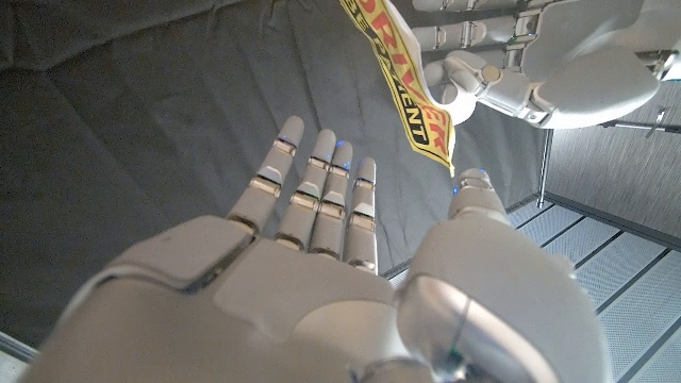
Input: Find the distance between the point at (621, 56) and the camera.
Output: 0.152 m
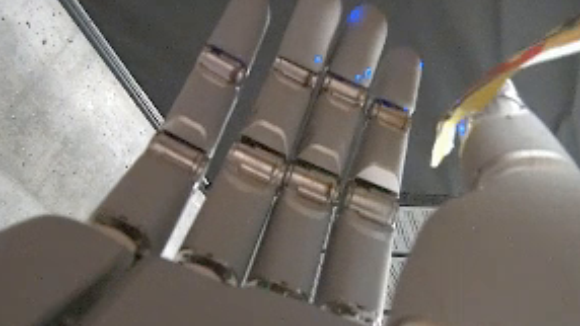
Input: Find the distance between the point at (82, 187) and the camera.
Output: 0.806 m
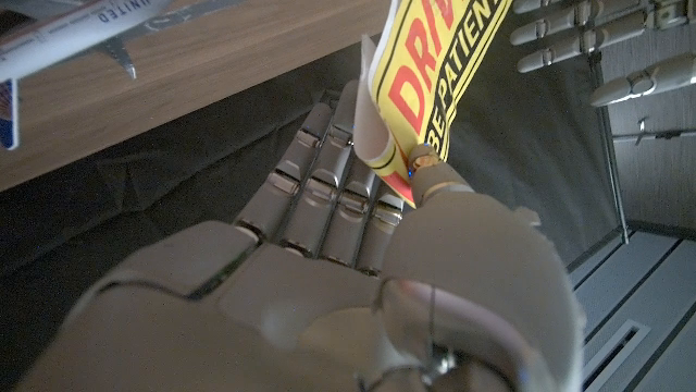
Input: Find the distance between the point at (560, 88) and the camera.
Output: 0.654 m
